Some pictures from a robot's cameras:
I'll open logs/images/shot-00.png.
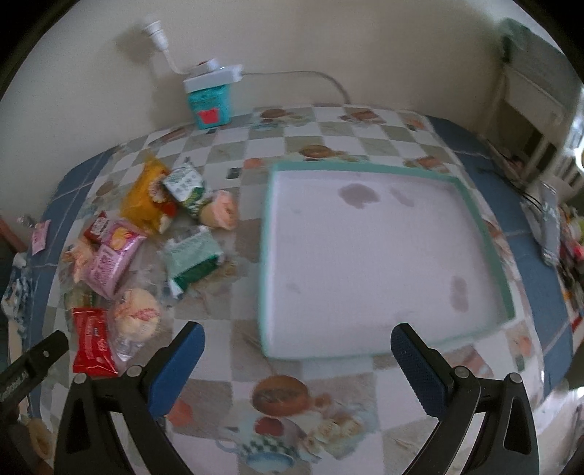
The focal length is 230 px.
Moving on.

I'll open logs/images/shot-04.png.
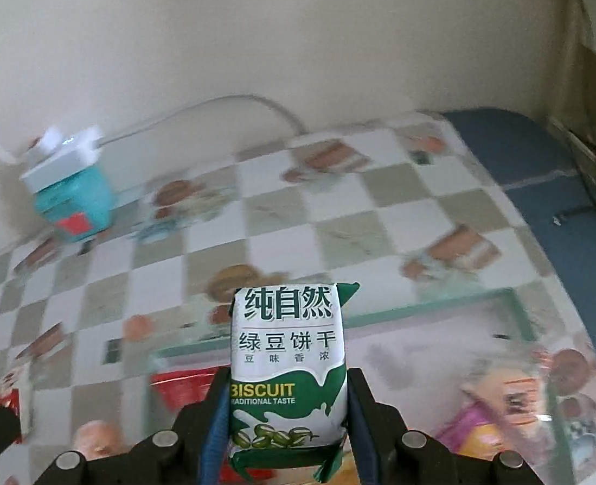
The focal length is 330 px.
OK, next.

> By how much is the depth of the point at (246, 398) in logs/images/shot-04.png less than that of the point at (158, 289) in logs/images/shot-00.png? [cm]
11.6 cm
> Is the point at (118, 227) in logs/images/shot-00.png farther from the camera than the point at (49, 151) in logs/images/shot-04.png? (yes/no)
No
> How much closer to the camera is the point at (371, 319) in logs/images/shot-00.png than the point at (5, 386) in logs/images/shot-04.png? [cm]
3.2 cm
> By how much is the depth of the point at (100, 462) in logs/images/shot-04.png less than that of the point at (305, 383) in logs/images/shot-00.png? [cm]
11.3 cm
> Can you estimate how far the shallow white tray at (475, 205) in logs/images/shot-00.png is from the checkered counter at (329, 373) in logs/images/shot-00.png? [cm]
32.9 cm
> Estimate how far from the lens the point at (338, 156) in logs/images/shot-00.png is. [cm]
32.6 cm
